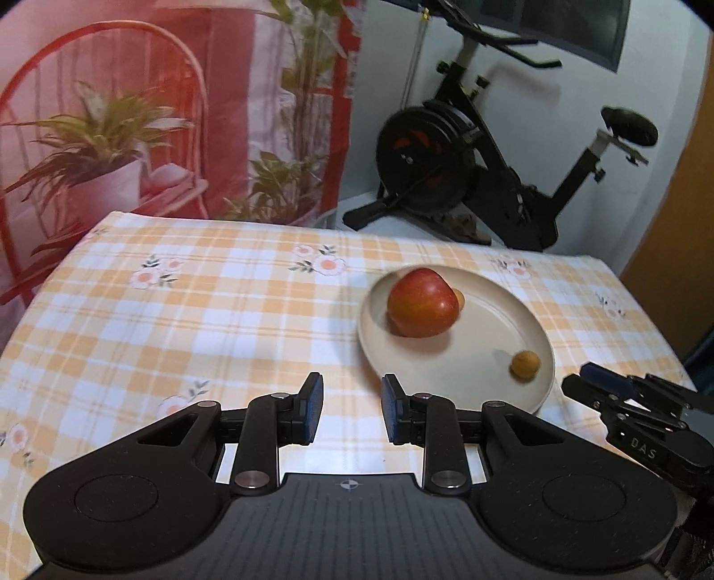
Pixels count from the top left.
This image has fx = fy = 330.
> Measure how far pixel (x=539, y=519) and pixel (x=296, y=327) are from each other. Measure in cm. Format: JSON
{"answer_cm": 27.7}
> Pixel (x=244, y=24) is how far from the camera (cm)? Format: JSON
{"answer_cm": 44.5}
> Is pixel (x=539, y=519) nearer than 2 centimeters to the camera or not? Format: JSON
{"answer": false}
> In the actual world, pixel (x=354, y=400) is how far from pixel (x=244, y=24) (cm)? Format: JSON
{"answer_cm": 66.5}
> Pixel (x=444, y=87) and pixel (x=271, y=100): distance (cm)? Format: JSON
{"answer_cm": 77.6}
